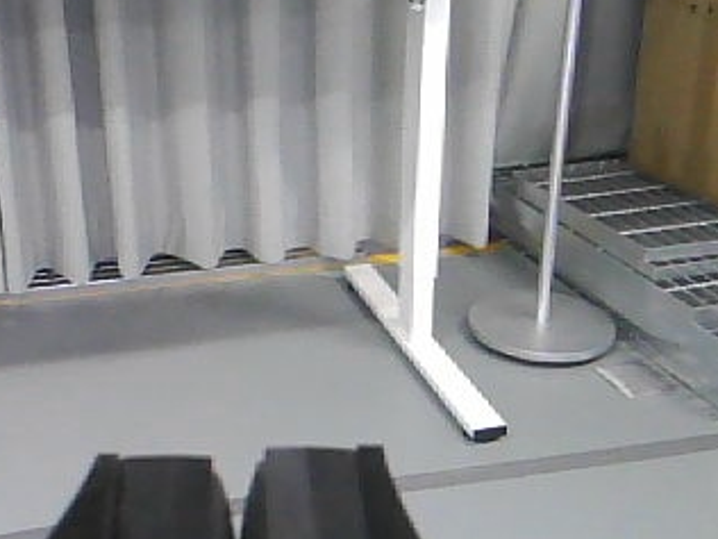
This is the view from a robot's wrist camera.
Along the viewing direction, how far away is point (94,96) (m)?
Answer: 2.2 m
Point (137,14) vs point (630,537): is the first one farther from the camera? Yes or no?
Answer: Yes
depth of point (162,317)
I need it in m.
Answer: 2.2 m
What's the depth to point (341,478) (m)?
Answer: 0.1 m
